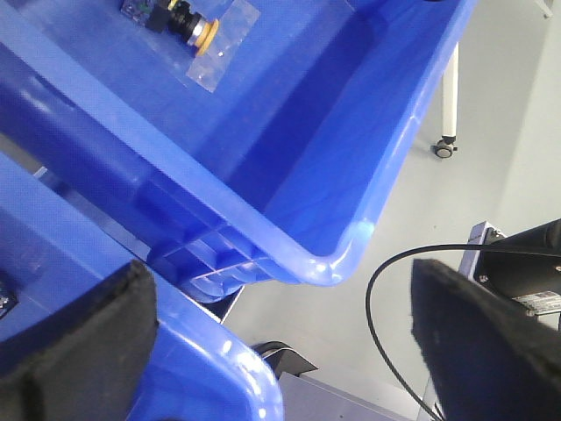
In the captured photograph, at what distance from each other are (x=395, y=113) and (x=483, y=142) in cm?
110.9

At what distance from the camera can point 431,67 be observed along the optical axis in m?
0.324

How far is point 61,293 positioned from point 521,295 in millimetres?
441

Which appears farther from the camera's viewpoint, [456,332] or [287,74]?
[287,74]

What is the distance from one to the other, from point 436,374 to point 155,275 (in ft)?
0.382

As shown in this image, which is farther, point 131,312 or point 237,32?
point 237,32

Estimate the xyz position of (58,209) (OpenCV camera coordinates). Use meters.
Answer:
(-0.085, 0.007, 0.164)

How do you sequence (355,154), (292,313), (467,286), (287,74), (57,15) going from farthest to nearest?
(292,313) > (287,74) > (57,15) > (355,154) > (467,286)

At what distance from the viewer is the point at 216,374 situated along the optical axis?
7.28 inches

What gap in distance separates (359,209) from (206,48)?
0.268 metres

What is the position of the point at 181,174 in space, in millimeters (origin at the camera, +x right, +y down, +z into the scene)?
(-45, -8, 195)

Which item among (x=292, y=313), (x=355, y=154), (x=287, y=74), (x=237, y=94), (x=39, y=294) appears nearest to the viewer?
(x=39, y=294)

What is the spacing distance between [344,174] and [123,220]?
0.532 feet

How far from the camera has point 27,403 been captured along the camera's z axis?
6.2cm

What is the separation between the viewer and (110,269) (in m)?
0.168

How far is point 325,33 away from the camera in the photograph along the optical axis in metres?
0.527

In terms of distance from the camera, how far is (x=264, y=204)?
41.0 cm

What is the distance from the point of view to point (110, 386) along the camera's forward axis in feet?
0.288

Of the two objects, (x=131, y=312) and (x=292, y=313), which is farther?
(x=292, y=313)

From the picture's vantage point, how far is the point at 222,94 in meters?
0.426

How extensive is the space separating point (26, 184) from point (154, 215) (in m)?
0.101

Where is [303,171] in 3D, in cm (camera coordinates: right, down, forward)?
(2.1, -1.8, 39.8)

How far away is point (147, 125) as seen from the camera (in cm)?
19.3
